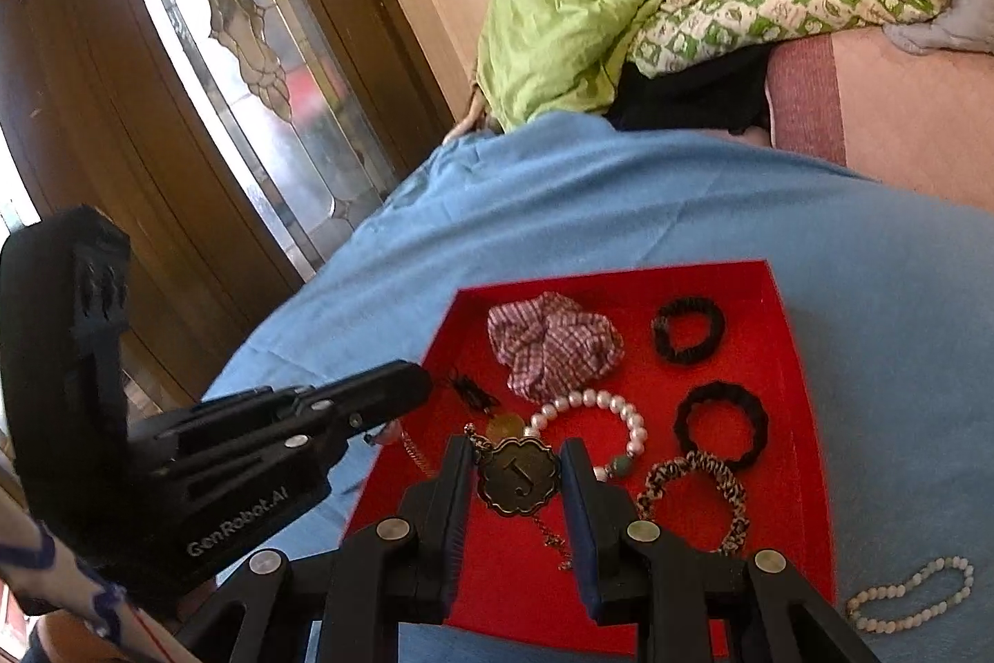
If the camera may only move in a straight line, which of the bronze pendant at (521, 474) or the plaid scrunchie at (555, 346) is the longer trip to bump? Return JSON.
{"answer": "the plaid scrunchie"}

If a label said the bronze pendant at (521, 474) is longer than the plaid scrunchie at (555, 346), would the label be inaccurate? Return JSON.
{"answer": "yes"}

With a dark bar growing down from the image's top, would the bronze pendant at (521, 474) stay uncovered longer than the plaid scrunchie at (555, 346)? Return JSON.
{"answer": "yes"}

